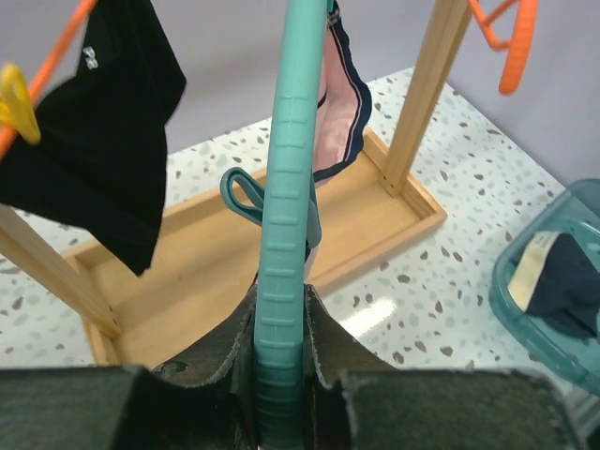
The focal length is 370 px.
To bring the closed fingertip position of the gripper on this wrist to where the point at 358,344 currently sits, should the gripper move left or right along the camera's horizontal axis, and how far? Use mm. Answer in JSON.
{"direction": "right", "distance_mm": 21}

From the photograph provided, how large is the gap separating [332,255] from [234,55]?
0.380 meters

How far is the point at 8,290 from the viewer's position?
21.59 inches

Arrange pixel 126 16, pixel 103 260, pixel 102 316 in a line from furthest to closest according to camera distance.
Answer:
pixel 103 260 > pixel 102 316 > pixel 126 16

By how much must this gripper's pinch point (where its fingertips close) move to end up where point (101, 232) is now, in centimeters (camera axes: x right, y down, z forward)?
(-16.1, -2.0, 15.2)

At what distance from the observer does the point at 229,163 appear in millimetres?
706

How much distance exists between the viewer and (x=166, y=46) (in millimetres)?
379

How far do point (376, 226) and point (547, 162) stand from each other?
0.422 m

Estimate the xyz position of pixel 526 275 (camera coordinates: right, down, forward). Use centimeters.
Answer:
(36.8, 7.9, 60.5)

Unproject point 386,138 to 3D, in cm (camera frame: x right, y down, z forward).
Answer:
(17.1, -19.0, 77.5)

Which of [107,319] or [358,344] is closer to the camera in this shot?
[358,344]

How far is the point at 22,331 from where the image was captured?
520 millimetres

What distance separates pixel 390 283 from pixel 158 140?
1.354 feet

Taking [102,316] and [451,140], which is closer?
[102,316]

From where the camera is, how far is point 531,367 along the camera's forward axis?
0.550 meters

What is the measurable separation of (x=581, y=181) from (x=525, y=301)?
0.251 metres

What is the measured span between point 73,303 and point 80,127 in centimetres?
24.0

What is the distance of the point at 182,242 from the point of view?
0.605 meters

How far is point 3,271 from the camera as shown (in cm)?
56.2

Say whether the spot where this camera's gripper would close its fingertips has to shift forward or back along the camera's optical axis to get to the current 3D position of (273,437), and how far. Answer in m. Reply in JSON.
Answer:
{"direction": "back", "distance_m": 0.056}

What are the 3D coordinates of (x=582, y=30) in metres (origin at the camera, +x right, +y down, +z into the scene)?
(0.470, -0.336, 0.616)

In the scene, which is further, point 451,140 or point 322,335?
point 451,140

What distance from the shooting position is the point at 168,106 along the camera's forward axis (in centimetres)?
40.0

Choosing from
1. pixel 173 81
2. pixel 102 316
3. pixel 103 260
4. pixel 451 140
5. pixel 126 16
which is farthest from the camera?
pixel 451 140

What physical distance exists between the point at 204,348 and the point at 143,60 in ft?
1.105

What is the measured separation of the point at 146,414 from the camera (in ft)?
0.120

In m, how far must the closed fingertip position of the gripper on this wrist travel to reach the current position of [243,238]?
0.479
